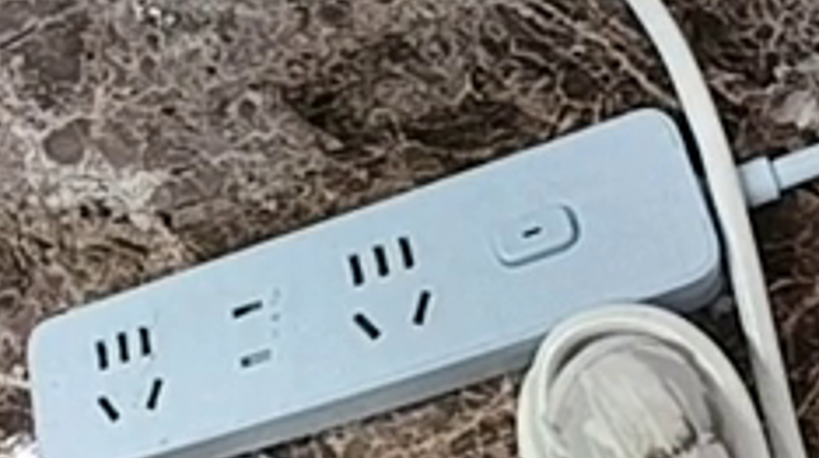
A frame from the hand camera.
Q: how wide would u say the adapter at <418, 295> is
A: ~4.7 cm
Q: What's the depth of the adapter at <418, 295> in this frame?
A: ~26.9 cm
